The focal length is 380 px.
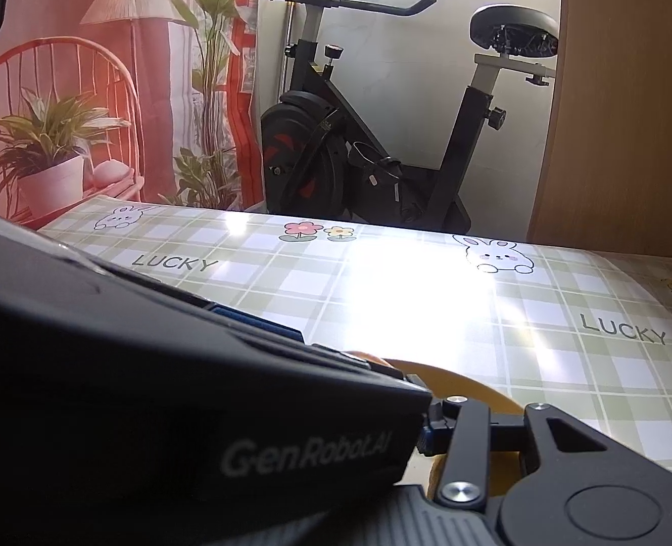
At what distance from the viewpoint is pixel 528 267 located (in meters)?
0.326

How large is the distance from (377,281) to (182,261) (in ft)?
0.592

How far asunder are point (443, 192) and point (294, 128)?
52.6 cm

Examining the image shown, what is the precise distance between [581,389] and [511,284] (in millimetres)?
123

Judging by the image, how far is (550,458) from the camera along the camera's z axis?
0.194 feet

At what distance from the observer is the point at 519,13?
52.6cm

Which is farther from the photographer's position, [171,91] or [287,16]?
[287,16]

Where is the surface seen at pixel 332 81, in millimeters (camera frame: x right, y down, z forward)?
(-17, -716, 1286)

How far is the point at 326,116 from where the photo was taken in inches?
41.09

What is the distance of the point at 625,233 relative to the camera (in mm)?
399

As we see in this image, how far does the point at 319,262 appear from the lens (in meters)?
0.331

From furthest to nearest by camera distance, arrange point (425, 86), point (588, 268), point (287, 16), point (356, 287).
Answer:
point (287, 16), point (425, 86), point (588, 268), point (356, 287)

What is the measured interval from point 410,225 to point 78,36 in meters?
0.919

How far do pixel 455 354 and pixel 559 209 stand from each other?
358 mm

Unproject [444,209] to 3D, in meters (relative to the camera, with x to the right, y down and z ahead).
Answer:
(0.277, -0.165, 0.933)

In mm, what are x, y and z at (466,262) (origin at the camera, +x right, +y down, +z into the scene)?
(119, -11, 332)

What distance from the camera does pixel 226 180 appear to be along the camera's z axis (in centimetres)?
103.8

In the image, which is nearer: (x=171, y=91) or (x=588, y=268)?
(x=588, y=268)

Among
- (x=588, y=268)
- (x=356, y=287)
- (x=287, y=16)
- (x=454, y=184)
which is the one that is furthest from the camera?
(x=287, y=16)

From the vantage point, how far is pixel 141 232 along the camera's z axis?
1.293 ft

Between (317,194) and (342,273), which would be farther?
(317,194)

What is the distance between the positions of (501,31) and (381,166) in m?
0.397

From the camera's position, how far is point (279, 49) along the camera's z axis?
1304 mm
